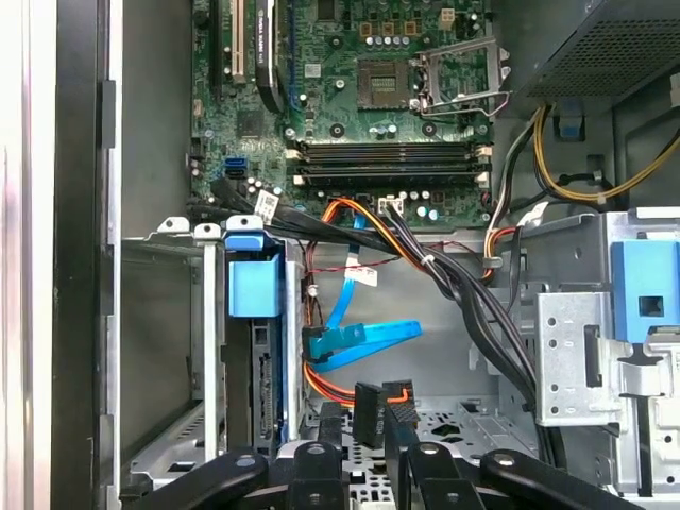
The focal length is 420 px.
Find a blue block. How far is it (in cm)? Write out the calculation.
Location: (645, 266)
Endpoints: (645, 240), (645, 340)
Size in pixels = 340 - 240 = 100 px
Actual size ≈ 4.4 cm
Distance from the camera = focal length × actual size / size in pixels = 420 × 4.4 / 100 = 18.5 cm
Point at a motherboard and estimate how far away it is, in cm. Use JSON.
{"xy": [362, 100], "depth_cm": 34.3}
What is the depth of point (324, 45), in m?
0.35
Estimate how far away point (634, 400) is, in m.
0.19
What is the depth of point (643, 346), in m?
0.19
